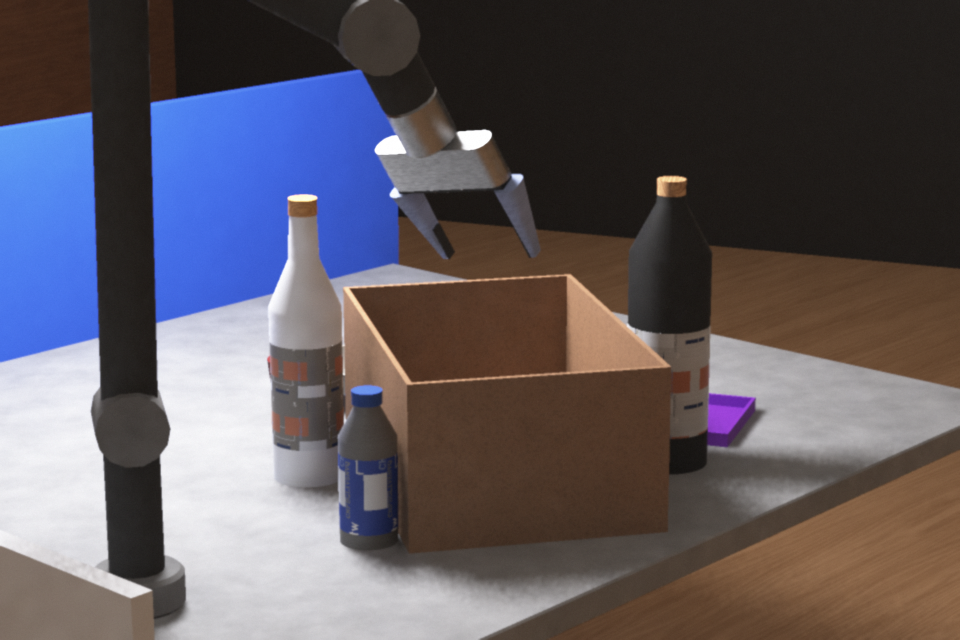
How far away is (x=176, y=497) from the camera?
7.417 feet

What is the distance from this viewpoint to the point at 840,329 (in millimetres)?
5134

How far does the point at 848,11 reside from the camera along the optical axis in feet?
18.555

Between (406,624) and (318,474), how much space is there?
0.380 metres

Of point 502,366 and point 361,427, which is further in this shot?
point 502,366

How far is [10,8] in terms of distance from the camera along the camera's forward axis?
225.21 inches

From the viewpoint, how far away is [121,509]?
1.936m

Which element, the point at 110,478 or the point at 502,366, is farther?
the point at 502,366

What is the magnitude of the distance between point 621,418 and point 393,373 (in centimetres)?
22.6

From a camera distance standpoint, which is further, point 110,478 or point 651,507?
point 651,507

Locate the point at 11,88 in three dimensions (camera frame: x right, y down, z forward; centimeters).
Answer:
(-123.4, -61.0, 576.1)

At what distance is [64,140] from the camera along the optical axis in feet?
9.040

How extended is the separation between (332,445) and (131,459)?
40.6 centimetres

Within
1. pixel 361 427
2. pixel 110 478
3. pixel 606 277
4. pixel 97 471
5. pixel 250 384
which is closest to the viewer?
pixel 110 478

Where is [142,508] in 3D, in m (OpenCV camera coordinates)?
(-0.299, 0.167, 1.937)

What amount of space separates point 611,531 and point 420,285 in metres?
0.425

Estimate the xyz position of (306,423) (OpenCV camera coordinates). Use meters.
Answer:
(-0.180, 0.107, 2.271)

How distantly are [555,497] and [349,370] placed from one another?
37.7 centimetres

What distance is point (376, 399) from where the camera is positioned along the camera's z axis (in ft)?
6.864

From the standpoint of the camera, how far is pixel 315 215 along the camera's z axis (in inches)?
88.40

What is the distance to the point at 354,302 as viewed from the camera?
7.726ft

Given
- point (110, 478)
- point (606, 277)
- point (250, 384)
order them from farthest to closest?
point (606, 277) > point (250, 384) > point (110, 478)

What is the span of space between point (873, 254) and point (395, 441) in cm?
385.9
